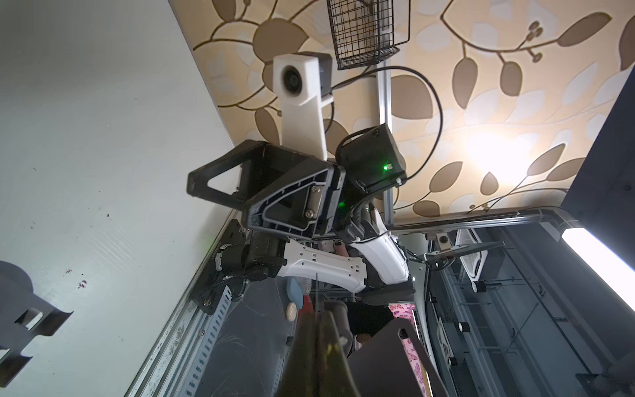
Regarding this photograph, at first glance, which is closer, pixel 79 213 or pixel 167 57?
pixel 79 213

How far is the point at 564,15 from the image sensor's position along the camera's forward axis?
1.462 feet

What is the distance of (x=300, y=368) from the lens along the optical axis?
0.211 ft

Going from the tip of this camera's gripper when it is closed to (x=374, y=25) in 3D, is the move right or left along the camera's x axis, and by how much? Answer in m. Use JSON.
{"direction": "right", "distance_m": 0.120}

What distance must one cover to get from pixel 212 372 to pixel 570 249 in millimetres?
924

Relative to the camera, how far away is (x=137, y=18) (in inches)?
14.06

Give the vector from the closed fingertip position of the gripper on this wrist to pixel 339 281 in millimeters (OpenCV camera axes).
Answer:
(47, 110, 365)

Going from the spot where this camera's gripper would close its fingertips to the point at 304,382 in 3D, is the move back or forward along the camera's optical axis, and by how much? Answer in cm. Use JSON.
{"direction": "back", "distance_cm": 3.6}

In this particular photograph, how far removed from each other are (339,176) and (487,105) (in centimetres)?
56.9

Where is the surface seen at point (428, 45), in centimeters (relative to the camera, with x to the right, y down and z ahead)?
(24.9, -32.2, 49.5)

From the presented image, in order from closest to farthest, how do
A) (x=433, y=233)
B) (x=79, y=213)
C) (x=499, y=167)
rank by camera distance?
(x=79, y=213), (x=499, y=167), (x=433, y=233)

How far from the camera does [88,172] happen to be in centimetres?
27.3

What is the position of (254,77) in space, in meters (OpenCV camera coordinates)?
(-0.164, -0.295, 0.577)

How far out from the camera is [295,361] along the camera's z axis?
6.6 cm

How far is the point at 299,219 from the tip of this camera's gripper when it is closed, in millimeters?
107

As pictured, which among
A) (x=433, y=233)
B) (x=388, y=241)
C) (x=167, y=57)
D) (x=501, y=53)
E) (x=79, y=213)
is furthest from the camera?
(x=433, y=233)

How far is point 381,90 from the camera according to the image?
0.531m

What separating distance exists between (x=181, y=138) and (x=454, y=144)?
673mm

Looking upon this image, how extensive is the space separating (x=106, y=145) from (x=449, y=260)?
30.24 inches

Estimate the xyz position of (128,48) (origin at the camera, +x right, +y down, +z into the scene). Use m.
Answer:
(-0.290, -0.216, 0.339)

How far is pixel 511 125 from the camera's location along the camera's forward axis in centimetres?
57.4

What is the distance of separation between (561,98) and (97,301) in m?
0.954

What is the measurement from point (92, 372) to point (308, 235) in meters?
0.303

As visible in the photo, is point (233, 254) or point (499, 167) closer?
point (233, 254)

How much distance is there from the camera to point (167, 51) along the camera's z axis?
1.349 feet

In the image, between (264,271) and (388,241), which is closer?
(388,241)

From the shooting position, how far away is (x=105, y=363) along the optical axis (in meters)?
0.270
